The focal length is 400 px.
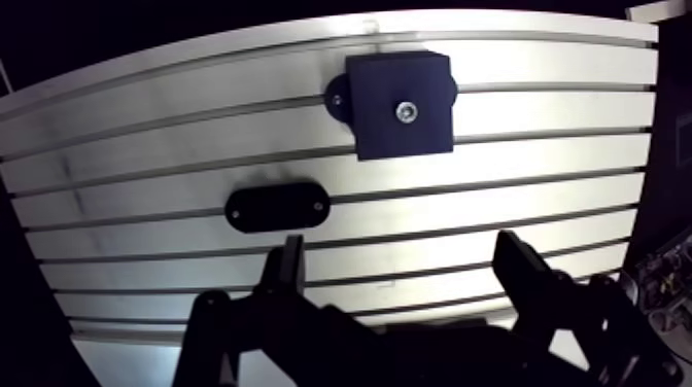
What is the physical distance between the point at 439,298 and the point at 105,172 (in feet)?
1.316

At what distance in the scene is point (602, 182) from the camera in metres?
0.377

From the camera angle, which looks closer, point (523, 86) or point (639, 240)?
point (523, 86)

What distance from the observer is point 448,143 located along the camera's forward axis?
289mm

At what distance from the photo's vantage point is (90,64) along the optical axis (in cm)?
32.5

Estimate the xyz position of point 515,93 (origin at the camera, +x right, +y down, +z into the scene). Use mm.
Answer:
(175, -99, 338)

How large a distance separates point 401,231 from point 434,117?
153 mm

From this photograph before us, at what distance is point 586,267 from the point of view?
426mm

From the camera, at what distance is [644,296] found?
60.17 inches

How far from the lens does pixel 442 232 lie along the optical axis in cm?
40.7

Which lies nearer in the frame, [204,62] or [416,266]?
[204,62]

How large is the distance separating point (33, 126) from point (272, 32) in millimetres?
293

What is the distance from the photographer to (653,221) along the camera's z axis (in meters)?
1.472

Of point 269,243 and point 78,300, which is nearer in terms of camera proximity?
point 269,243

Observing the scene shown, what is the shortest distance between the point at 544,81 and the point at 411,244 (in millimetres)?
218

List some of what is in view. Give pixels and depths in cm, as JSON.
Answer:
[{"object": "black oval holder", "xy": [275, 206], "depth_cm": 37.4}, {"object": "dark blue block", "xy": [400, 102], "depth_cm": 27.6}, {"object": "slotted table", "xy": [534, 175], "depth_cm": 37.4}]

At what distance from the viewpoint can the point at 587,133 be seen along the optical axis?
35.6 cm

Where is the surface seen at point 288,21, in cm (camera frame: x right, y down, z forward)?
(-3.6, -15.2, 31.4)
